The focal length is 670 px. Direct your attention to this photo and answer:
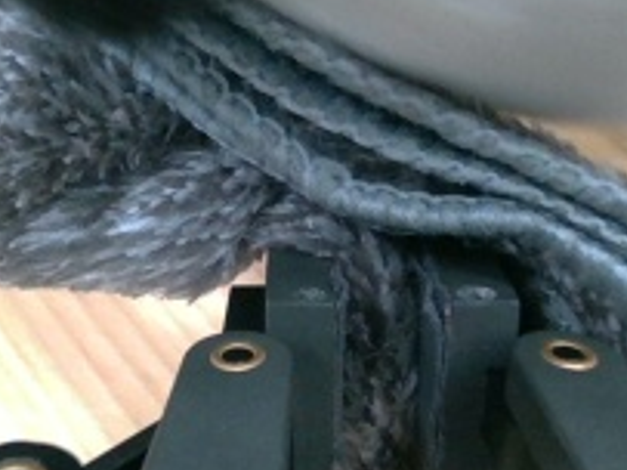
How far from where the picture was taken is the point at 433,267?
0.082 meters

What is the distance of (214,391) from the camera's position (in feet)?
0.216

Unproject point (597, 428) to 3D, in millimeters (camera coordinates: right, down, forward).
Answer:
(26, 17, 61)

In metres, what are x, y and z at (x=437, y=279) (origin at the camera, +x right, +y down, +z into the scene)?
(0.015, 0.005, 0.080)

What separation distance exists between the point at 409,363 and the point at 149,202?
0.139ft

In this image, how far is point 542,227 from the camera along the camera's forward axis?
0.275 feet

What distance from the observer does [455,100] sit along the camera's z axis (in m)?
0.086

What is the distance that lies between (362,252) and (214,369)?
2.8 centimetres

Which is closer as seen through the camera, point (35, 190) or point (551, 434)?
point (551, 434)

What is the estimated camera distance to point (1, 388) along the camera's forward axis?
0.148 m

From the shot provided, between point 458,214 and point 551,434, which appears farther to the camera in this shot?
point 458,214

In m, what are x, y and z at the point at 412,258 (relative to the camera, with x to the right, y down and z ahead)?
(0.013, 0.003, 0.088)

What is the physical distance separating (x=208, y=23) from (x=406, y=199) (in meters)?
0.034

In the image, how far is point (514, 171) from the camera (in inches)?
3.37

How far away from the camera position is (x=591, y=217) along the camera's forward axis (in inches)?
3.25

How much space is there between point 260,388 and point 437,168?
37 mm

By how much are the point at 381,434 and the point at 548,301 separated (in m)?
0.028

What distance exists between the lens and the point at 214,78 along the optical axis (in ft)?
0.290

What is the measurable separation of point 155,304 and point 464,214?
95 millimetres

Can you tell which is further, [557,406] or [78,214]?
[78,214]

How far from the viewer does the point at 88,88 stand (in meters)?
0.090
